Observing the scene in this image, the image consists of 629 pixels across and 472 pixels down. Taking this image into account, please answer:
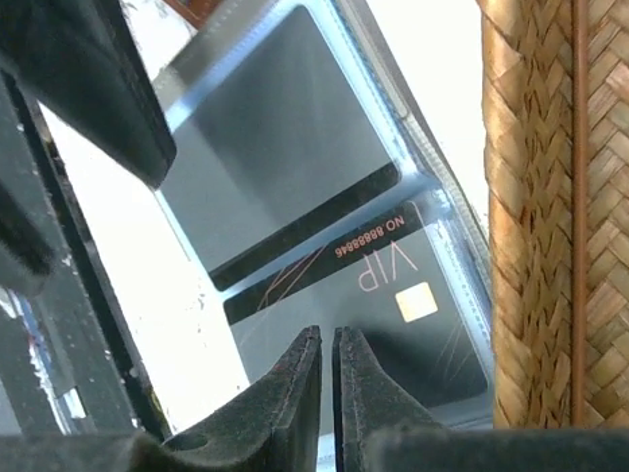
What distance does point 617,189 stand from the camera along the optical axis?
11.9 cm

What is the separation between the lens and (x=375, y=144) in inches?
5.84

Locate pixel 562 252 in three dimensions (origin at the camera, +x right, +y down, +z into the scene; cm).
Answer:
(5.7, 0.4, 11.8)

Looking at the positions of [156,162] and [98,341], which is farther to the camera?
[98,341]

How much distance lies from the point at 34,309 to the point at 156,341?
109 millimetres

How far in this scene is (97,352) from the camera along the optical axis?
274 millimetres

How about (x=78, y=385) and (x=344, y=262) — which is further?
(x=78, y=385)

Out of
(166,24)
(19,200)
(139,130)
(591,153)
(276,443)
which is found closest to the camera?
(276,443)

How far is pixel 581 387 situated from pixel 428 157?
2.82 inches

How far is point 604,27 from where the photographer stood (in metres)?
0.118

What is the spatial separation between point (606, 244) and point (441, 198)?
4.3cm

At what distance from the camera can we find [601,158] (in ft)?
0.397

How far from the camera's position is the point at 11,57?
14.4 centimetres

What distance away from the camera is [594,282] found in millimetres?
124

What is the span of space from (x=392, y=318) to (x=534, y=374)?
0.066m

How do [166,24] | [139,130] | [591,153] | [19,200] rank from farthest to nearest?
1. [19,200]
2. [166,24]
3. [139,130]
4. [591,153]

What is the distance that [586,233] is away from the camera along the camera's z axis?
0.401 ft

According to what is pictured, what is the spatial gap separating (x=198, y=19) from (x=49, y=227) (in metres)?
0.155

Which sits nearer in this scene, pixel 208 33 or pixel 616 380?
pixel 616 380

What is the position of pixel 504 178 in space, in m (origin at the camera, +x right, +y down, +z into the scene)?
(0.027, -0.008, 0.074)

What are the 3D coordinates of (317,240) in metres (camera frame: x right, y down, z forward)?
(0.001, 0.002, 0.163)

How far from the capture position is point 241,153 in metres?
0.178

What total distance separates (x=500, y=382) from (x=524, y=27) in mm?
52
